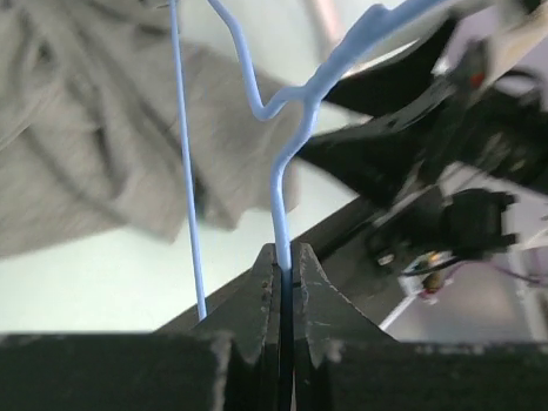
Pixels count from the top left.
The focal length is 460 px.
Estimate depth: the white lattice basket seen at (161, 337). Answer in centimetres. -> Not visible.
Where in the image can you see the t-shirt? -> (54, 135)
